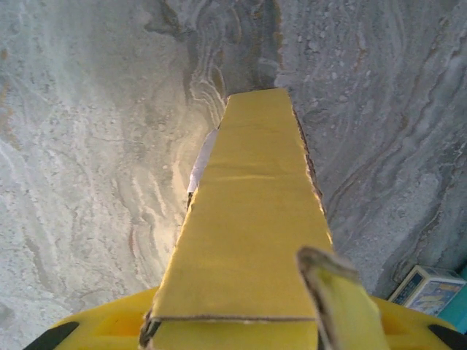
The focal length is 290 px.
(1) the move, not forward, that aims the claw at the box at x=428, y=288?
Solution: Right by 18.3 centimeters and down by 14.6 centimeters
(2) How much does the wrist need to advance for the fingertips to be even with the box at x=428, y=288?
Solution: Roughly 13.4 centimeters
